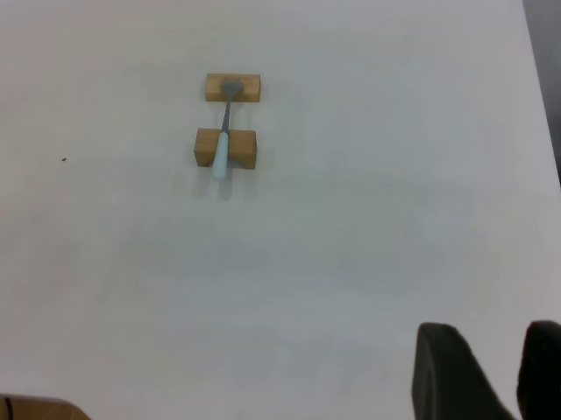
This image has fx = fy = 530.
> Give me the range from the camera to the surface at 150,370. Report lengths in centimeters.
45.4 cm
> For this image, is the blue spoon at 223,144 less than 30 cm away from the camera? Yes or no?
no
> Report the depth value at the surface at 404,204. Report lengths in centimeters.
53.4 cm
> How long would a straight line from the surface at 292,341 to the blue spoon at 223,144 be, in centimeters?
20.5 cm
> which of the surface at 194,108 and the surface at 120,395 does the camera see from farther away
the surface at 194,108
> Taking the surface at 415,296 as the reference, how far behind it is the surface at 80,118 in depth, in centimeters?
10.1 cm
> How far from the camera would you say the surface at 292,341 is, in centimeters?
46.6 cm
